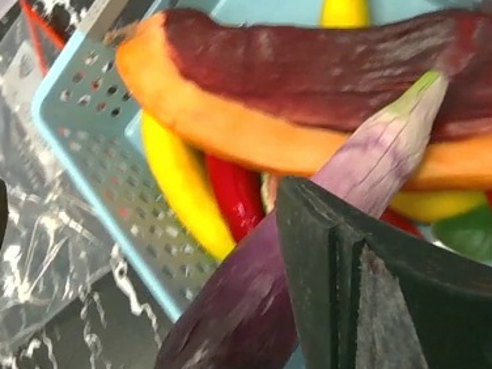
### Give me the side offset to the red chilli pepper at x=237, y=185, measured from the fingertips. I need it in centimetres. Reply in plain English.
The lateral offset of the red chilli pepper at x=237, y=185 from the gripper fingertips is 4.6 centimetres to the right.

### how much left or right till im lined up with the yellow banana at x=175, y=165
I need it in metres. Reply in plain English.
Measured sideways from the fingers, the position of the yellow banana at x=175, y=165 is 0.014 metres to the right.

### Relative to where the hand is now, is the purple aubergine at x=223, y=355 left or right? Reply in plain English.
The purple aubergine at x=223, y=355 is positioned to the gripper's right.

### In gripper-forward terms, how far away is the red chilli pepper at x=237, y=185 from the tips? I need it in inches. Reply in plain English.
The forward offset of the red chilli pepper at x=237, y=185 from the gripper's fingertips along the gripper's axis is 2.9 inches.

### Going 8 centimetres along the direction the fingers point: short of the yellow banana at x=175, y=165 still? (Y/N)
Y.

